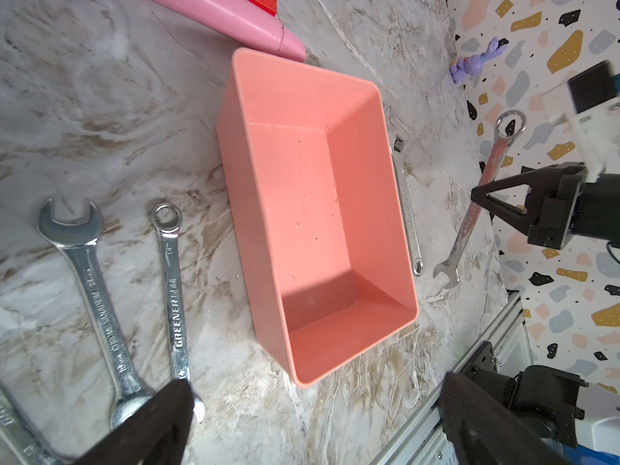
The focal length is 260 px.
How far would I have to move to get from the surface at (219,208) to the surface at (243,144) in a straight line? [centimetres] approx 7.9 cm
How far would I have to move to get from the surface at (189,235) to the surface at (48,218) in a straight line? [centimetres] approx 8.8 cm
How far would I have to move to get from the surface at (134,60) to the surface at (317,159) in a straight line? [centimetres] approx 18.6 cm
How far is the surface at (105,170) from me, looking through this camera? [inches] Roughly 8.1 in from the viewpoint.
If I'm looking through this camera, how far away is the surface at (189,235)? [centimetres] About 23.3 cm.
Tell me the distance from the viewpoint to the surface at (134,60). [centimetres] About 22.4 cm.
